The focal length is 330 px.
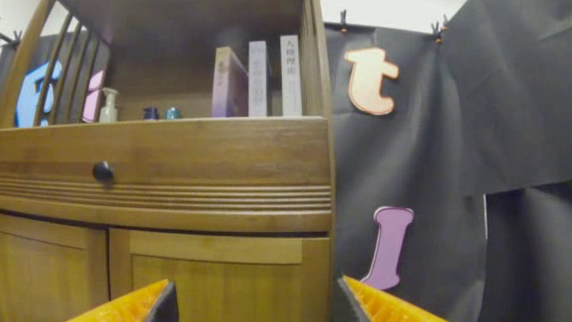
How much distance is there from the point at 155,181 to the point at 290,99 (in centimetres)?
33.6

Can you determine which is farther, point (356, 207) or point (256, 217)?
point (356, 207)

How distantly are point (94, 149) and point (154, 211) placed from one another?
0.134m

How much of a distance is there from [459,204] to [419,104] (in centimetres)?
42.3

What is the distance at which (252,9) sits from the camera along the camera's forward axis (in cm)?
67.7

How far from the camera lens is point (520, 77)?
694 millimetres

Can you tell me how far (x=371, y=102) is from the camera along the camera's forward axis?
1.037 metres

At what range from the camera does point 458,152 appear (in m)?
1.017

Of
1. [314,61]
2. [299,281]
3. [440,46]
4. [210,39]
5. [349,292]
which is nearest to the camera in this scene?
[349,292]

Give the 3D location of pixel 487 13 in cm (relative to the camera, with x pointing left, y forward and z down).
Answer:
(-71.4, 81.9, -56.9)

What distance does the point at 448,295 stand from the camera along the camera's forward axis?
0.894m

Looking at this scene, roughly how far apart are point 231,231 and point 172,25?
65.9 centimetres

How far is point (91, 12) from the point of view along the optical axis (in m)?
0.615

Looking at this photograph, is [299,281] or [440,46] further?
[440,46]

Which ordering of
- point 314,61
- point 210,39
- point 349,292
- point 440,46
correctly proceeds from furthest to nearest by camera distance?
point 440,46 > point 210,39 > point 314,61 > point 349,292

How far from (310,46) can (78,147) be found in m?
0.422

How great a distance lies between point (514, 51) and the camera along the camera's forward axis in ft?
2.328

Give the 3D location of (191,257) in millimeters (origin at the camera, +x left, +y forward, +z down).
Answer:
(109, 343, 129)

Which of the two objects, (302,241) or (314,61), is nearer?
(302,241)

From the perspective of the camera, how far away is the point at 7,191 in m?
0.339

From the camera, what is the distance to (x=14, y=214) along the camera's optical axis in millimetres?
339

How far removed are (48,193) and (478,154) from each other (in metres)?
1.101

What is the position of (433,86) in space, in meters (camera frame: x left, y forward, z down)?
(-0.562, 1.069, -0.312)
